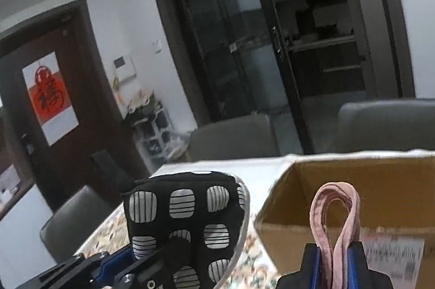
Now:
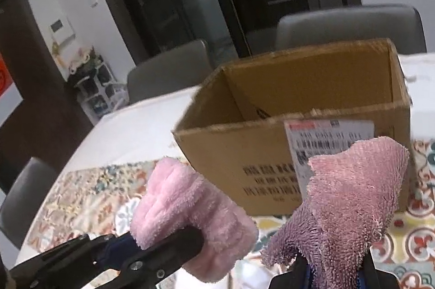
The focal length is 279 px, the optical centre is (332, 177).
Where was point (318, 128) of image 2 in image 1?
[381, 241]
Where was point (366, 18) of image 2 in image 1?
[420, 112]
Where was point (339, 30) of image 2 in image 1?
[395, 122]
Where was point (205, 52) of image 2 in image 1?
[269, 127]
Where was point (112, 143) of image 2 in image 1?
hidden
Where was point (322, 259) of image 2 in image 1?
out of view
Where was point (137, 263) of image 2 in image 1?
on the gripper
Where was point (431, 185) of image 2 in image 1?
out of view
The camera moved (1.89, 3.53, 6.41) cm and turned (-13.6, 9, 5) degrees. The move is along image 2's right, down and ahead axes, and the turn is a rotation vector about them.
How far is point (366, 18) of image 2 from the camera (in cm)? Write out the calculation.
Match in image 1: (420, 112)
Lens distortion: too large to triangulate
Estimated depth ≈ 57.1 cm
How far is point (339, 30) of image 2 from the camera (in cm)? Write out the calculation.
Match in image 1: (395, 122)
Lens distortion: too large to triangulate
Estimated depth ≈ 59.8 cm
